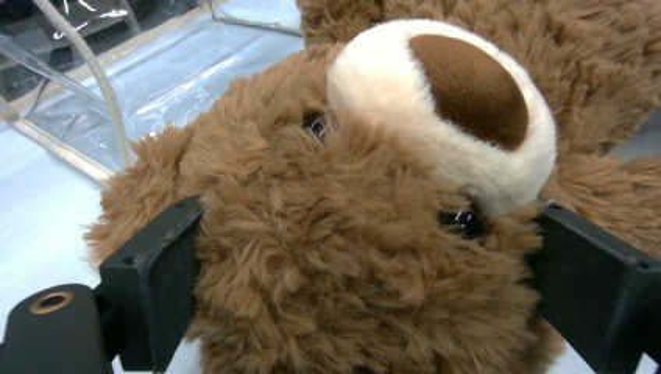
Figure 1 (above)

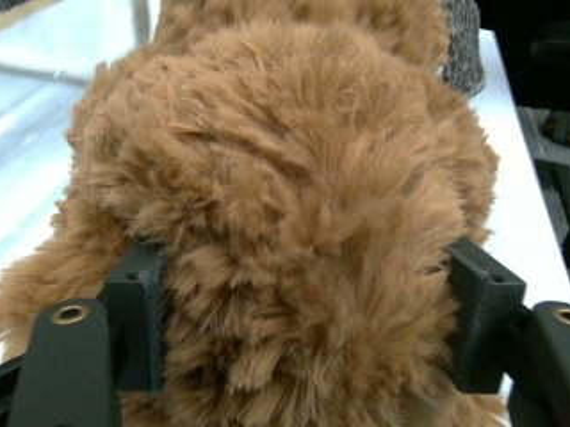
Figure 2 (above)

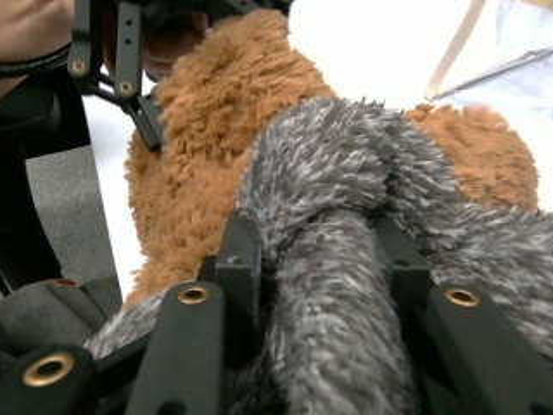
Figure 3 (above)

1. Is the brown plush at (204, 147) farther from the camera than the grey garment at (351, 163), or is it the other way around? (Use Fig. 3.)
the brown plush
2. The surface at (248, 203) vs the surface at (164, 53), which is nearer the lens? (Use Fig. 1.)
the surface at (248, 203)
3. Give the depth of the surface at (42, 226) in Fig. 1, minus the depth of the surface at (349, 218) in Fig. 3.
13.6 cm
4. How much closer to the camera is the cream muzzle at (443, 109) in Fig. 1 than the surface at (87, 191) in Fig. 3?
131.2 cm
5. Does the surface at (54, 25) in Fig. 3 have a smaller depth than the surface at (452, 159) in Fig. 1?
no
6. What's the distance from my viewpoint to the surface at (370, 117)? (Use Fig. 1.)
7.6 cm
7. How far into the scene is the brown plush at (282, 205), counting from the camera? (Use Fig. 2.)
7.0 cm
